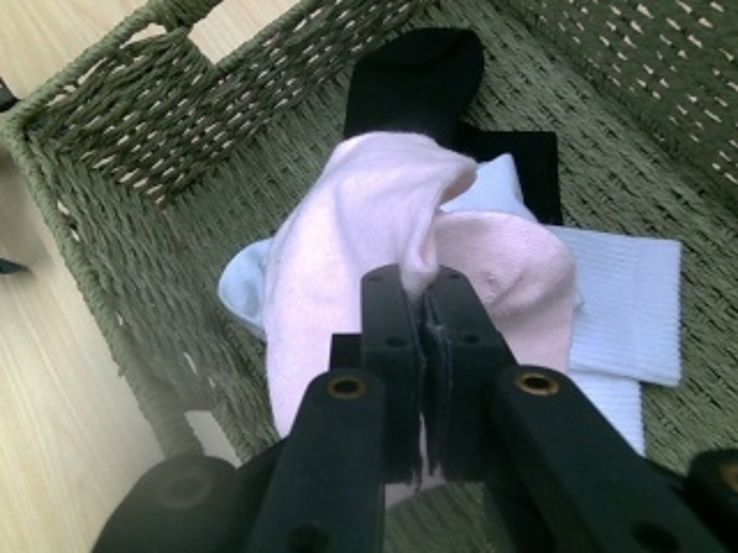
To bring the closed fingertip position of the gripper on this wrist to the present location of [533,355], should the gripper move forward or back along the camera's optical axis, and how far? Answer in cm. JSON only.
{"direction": "forward", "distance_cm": 3.9}

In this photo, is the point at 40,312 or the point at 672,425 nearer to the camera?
the point at 672,425

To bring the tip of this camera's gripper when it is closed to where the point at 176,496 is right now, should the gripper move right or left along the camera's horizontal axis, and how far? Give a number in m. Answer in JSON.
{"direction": "left", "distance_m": 0.030}

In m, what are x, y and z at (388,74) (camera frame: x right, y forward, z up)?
(0.011, 0.288, 0.116)

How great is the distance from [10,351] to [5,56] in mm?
239

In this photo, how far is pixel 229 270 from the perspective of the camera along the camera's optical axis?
0.260 meters

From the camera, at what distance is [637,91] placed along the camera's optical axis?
0.834 ft

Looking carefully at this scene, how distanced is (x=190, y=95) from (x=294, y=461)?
0.242 m

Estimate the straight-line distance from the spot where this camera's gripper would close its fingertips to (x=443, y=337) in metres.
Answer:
0.031

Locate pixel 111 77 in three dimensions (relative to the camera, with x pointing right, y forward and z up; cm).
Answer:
(-11.5, 22.2, 8.9)

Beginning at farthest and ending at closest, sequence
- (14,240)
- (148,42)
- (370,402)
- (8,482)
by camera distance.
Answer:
(14,240), (8,482), (148,42), (370,402)

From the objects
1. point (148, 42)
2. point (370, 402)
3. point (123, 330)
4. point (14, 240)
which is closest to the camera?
point (370, 402)

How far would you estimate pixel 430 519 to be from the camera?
243 millimetres

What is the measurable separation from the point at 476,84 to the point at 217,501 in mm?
255

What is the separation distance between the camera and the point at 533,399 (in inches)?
2.68

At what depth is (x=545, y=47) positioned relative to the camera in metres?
0.284

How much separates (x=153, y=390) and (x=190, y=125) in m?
0.161

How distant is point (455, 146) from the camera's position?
0.263 metres

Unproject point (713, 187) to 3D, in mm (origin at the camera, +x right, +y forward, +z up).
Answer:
(170, 247, 44)

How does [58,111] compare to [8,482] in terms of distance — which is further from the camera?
[8,482]

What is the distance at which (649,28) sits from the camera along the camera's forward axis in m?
0.223

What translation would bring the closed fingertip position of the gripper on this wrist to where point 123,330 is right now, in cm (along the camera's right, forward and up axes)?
(-9.7, 6.8, -1.3)

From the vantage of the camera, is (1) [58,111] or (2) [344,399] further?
(1) [58,111]

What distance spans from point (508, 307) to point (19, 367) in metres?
0.328

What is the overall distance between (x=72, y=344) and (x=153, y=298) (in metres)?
0.139

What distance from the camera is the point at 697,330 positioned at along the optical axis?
236mm

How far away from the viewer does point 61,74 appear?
0.210 m
